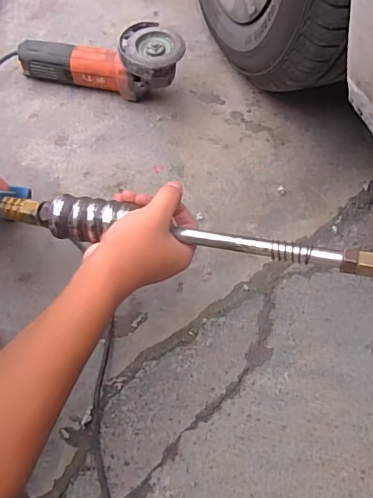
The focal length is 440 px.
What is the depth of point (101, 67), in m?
0.666
